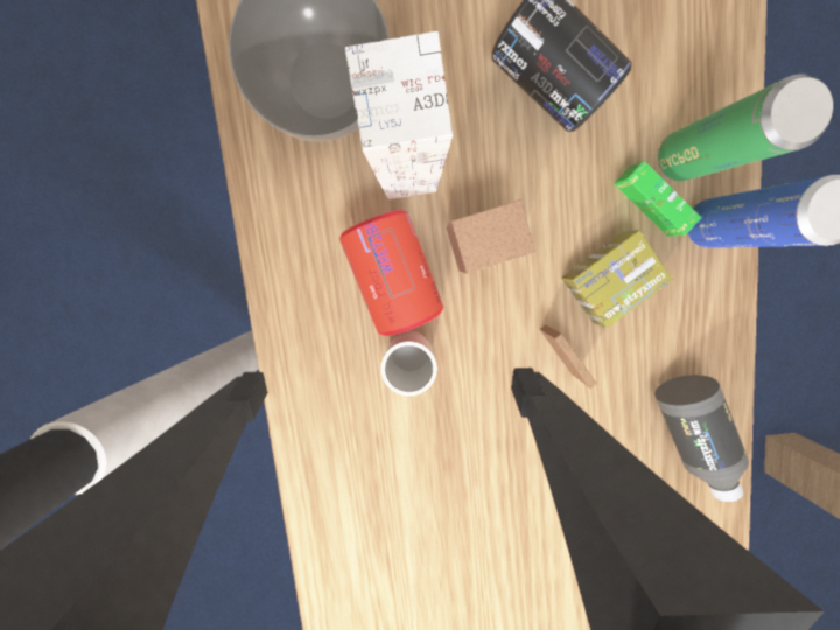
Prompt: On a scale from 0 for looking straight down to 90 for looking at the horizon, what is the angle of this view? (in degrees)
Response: 9

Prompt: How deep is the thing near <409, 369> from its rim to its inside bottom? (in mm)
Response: 63

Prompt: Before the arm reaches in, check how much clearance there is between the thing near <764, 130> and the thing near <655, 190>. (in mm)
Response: 17

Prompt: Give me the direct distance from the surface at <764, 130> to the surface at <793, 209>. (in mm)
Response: 67

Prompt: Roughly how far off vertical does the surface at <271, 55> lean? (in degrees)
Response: 45

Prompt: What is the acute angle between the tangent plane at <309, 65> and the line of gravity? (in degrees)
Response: 90

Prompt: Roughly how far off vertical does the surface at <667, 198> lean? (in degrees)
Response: 90

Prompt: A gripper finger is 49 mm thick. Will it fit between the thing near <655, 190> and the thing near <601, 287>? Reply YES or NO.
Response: NO

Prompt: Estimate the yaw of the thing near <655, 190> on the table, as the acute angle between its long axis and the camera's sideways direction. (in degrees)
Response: 41

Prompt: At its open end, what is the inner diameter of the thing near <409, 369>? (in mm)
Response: 48

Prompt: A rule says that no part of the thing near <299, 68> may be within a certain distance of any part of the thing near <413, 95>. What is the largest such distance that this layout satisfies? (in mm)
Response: 13

